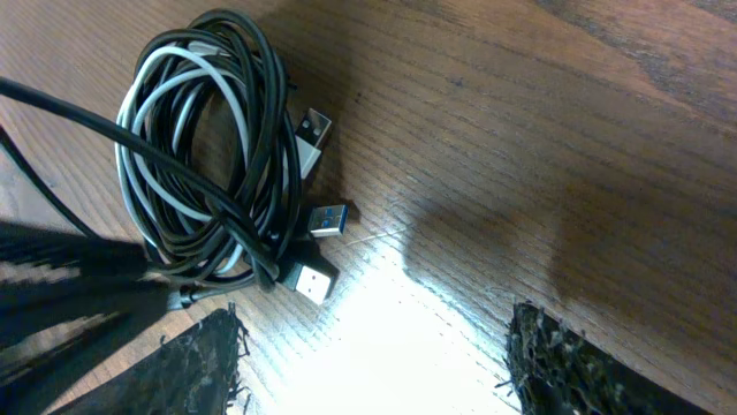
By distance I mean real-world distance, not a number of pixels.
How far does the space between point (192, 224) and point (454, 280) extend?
10.8 centimetres

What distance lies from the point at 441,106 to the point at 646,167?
0.061m

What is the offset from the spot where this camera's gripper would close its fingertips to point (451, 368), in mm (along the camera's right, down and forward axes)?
(30, 20, 31)

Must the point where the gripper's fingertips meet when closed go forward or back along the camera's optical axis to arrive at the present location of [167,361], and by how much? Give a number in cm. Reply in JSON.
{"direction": "back", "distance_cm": 2.8}

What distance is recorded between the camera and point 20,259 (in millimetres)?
120

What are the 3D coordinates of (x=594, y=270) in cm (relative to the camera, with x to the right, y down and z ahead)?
(6.6, 1.8, 10.6)

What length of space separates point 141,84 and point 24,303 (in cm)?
9.5

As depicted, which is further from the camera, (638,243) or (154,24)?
(154,24)

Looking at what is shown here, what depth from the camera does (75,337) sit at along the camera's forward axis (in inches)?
4.46

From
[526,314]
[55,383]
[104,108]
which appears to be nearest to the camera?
[526,314]

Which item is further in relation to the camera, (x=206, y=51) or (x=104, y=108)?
(x=104, y=108)

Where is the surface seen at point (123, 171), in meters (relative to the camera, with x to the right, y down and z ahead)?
(-0.106, -0.015, 0.163)

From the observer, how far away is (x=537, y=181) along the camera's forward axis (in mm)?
113

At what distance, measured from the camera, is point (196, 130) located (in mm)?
185

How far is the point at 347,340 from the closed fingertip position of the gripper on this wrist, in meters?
0.055

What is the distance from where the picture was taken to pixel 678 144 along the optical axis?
3.80 inches

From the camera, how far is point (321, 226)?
14.3cm

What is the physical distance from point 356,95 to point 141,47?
145mm

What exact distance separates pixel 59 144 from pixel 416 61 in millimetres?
259

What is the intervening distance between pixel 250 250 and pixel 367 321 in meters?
0.051

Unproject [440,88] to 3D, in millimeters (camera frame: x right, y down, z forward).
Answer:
(25, -40, 126)

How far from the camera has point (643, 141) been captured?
10.0cm

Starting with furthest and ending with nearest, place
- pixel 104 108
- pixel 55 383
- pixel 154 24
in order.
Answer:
pixel 104 108 → pixel 154 24 → pixel 55 383

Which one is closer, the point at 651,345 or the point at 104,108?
the point at 651,345

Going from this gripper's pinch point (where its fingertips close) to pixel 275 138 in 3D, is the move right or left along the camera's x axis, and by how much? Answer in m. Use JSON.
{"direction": "left", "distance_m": 0.031}

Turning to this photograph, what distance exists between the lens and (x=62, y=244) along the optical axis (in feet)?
0.423

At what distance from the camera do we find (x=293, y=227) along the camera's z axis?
14.3 centimetres
